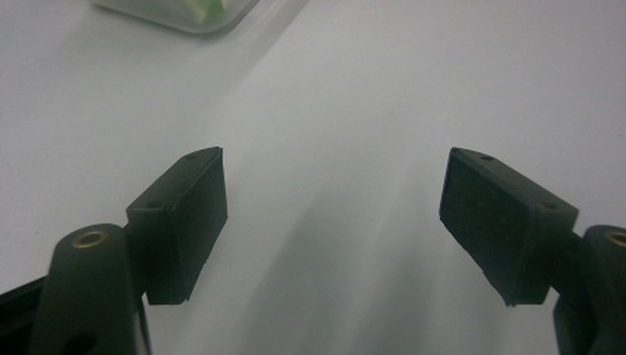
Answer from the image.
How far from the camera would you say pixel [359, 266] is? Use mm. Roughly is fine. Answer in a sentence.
The z-distance from the camera to pixel [359, 266] is 120 millimeters.
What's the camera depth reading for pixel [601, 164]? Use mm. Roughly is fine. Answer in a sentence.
Pixel [601, 164] sits 129 millimeters from the camera.
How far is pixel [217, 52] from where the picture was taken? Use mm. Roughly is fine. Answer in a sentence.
Measured from the camera, pixel [217, 52] is 189 millimeters away.
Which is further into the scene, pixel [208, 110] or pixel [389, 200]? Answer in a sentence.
Ranking pixel [208, 110] and pixel [389, 200] by depth, the farther comes out as pixel [208, 110].
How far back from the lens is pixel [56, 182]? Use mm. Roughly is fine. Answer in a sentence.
In camera coordinates, pixel [56, 182] has a depth of 156 millimeters.
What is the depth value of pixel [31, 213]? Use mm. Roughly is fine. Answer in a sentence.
Measured from the camera, pixel [31, 213] is 149 millimeters away.
